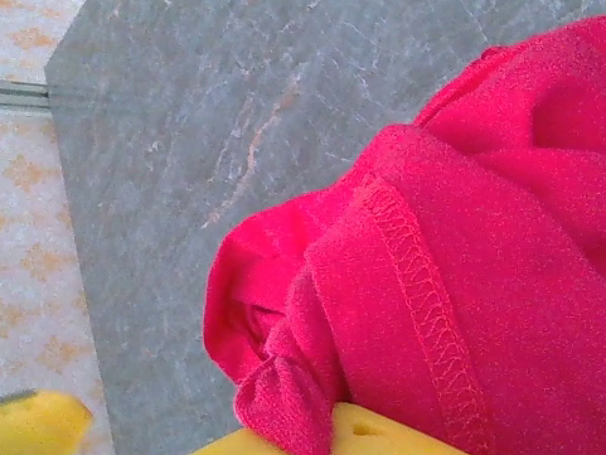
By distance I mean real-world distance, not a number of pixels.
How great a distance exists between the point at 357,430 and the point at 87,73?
656 millimetres

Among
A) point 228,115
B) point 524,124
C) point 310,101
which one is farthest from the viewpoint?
point 228,115

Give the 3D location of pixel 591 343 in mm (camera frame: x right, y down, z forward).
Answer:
(66, 27, 109)

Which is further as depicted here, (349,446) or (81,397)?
(81,397)

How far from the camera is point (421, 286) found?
10.4 cm

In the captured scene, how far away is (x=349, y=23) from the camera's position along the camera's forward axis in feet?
1.018

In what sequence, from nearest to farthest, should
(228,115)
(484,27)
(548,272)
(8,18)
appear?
(548,272) < (484,27) < (228,115) < (8,18)

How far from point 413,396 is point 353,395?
0.013 metres

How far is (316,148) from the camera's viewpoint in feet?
1.123

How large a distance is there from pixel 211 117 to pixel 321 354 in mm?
372

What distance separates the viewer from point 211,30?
16.66 inches

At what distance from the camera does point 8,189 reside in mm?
761

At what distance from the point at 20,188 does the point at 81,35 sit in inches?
10.83

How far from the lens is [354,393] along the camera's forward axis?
0.096 metres

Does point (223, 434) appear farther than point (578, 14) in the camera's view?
Yes

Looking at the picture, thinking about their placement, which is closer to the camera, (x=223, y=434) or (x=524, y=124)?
(x=524, y=124)

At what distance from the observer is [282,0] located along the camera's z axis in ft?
1.161

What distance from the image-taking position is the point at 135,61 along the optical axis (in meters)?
0.531

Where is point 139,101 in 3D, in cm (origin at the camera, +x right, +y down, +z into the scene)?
(-17.3, -13.3, 53.3)

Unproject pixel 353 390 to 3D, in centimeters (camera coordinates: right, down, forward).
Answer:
(1.0, 3.2, 9.6)

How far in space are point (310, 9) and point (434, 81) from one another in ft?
0.375

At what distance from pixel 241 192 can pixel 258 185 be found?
2.5 cm

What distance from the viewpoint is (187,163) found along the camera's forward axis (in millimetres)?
473
